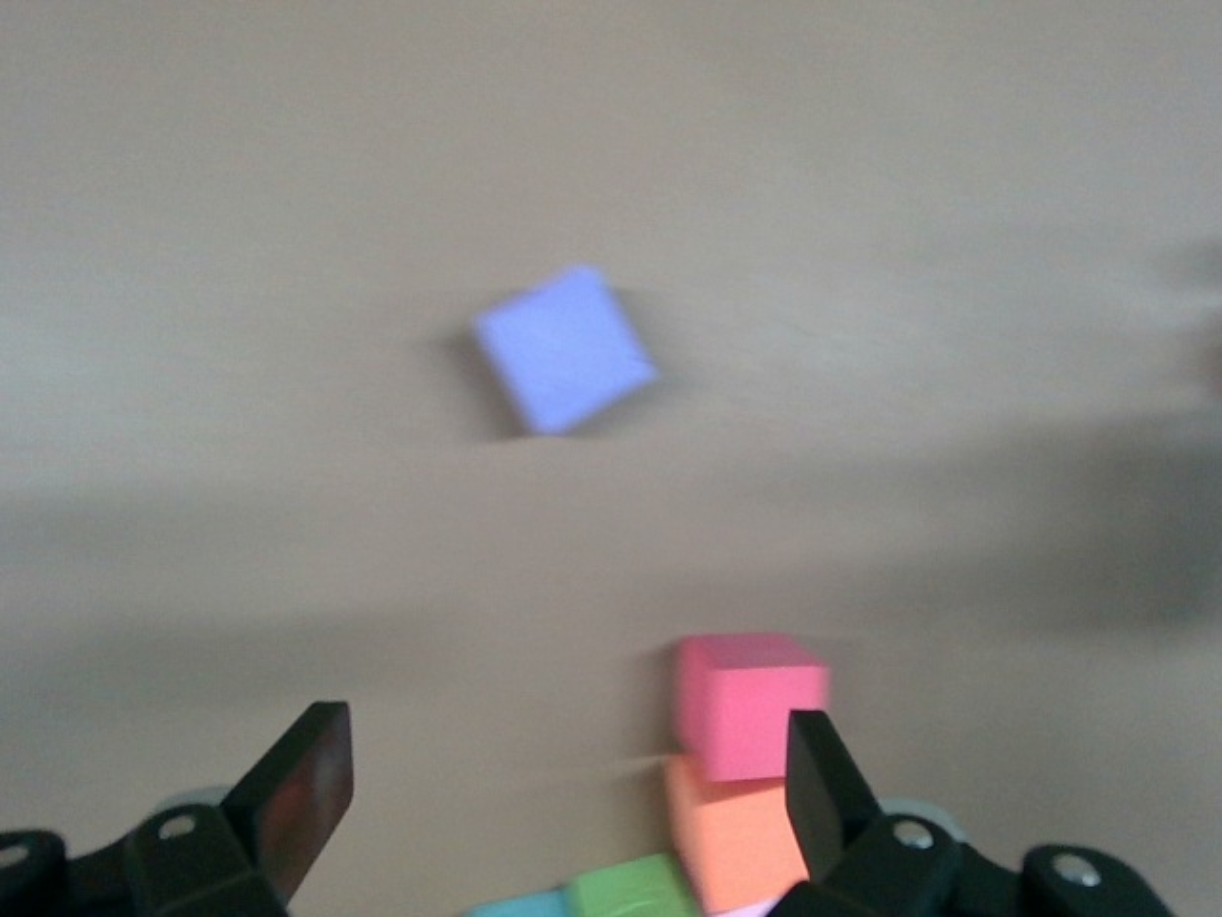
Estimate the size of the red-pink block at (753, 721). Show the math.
Real span: about 8.0 cm
Endpoints: (753, 633), (753, 778)
Apparent span = 778 - 633 = 145 px
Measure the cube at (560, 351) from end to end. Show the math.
Real span: about 6.7 cm
Endpoints: (503, 384), (625, 316)
Apparent span = sqrt((625 - 503)^2 + (384 - 316)^2) = 140 px
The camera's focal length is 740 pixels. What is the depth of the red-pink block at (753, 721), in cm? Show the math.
Distance from the camera = focal length * real span / apparent span = 740 * 8.0 / 145 = 40.8 cm
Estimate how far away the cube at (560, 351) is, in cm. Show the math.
Distance from the camera = focal length * real span / apparent span = 740 * 6.7 / 140 = 35.4 cm
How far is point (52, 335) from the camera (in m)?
0.371
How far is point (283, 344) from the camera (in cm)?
39.0
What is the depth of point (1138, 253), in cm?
47.2
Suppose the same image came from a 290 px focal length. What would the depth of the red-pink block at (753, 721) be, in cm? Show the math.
Distance from the camera = focal length * real span / apparent span = 290 * 8.0 / 145 = 16.0 cm
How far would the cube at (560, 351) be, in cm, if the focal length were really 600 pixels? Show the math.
Distance from the camera = focal length * real span / apparent span = 600 * 6.7 / 140 = 28.7 cm
